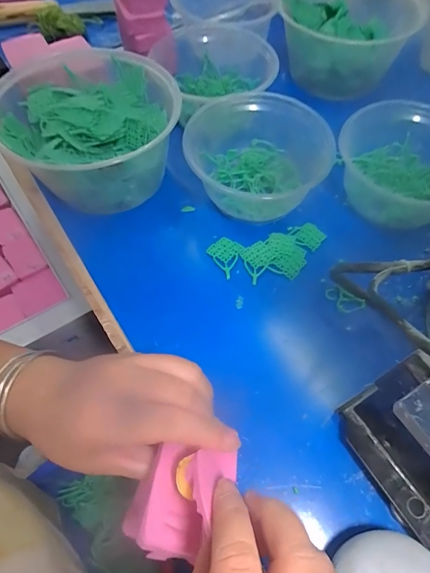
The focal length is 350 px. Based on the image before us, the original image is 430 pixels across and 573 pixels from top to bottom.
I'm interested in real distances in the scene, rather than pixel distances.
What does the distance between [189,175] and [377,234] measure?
0.202 meters

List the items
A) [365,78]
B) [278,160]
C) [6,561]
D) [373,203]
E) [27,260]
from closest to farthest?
[6,561] → [373,203] → [278,160] → [365,78] → [27,260]

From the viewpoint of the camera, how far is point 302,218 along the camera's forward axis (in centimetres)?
38.5

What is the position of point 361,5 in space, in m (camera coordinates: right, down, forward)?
(0.209, -0.389, 0.542)

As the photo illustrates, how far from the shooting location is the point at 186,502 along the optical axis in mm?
175

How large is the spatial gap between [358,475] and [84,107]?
1.278 ft

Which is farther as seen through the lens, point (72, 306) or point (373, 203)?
point (72, 306)

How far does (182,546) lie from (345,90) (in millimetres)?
517

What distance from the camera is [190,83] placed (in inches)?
18.08

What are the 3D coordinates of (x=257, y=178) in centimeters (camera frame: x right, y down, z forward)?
(4.4, -10.4, 36.9)

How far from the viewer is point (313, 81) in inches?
18.76

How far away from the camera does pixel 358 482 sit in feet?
0.763

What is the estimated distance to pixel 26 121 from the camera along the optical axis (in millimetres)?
376

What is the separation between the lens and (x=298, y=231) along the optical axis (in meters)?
0.357

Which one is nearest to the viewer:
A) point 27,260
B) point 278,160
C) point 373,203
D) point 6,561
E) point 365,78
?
point 6,561

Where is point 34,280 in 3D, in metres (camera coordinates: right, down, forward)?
(-0.265, -0.003, 0.550)

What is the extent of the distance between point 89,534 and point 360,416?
0.296 m

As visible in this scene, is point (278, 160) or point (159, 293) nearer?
point (278, 160)

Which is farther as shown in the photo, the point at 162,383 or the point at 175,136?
the point at 175,136

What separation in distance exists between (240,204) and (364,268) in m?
0.134

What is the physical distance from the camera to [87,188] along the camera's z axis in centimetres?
34.3

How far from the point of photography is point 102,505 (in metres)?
0.345

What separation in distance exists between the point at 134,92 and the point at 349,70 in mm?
249
